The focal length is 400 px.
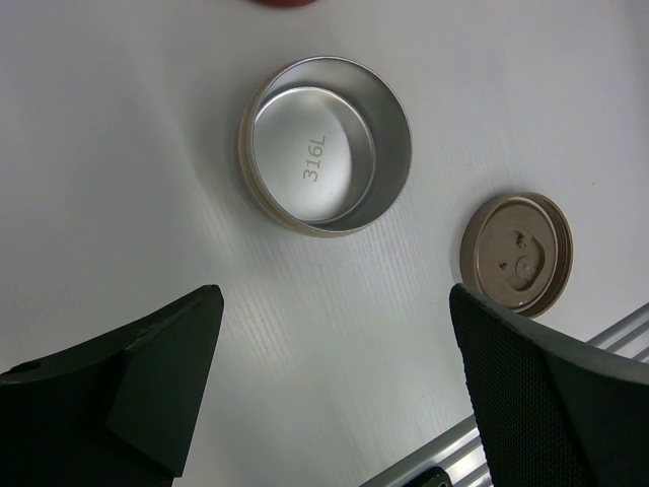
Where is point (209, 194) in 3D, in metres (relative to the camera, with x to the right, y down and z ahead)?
(-0.082, -0.034, 0.271)

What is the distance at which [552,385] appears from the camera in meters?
0.078

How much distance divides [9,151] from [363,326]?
0.263 m

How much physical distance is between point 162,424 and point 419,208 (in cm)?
27.0

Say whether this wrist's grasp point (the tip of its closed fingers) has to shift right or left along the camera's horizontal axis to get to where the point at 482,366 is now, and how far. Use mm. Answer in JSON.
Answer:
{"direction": "right", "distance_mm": 44}

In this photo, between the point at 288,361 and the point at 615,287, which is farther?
the point at 615,287

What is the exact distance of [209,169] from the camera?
0.887 feet

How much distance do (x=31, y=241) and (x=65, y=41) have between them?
0.123 metres

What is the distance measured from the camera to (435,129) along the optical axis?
13.04 inches

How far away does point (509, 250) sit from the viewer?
361mm

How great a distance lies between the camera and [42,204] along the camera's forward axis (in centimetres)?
23.8

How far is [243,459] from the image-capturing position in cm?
29.2

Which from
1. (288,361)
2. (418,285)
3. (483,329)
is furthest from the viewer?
(418,285)

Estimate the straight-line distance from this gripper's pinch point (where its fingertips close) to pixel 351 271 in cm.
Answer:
16.5

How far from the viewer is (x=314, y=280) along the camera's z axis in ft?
0.993

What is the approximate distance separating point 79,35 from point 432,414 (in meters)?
0.387

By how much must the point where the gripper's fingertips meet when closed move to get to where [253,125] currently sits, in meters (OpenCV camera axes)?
(-0.045, -0.088, 0.079)

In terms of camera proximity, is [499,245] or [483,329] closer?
[483,329]

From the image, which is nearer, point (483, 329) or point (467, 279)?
point (483, 329)

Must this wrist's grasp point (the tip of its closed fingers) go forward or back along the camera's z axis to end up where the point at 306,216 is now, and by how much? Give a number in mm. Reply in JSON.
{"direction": "forward", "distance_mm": 142}

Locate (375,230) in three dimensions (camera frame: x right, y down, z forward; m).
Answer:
(0.037, -0.011, 0.318)

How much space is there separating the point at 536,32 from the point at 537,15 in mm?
15

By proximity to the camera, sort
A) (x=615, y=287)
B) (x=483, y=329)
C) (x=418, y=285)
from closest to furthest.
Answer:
(x=483, y=329) < (x=418, y=285) < (x=615, y=287)

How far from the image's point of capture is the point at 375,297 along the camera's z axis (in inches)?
12.68

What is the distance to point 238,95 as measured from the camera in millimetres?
274

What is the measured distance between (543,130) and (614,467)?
374 millimetres

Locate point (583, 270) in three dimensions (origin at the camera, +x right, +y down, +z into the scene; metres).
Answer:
(0.262, 0.027, 0.404)
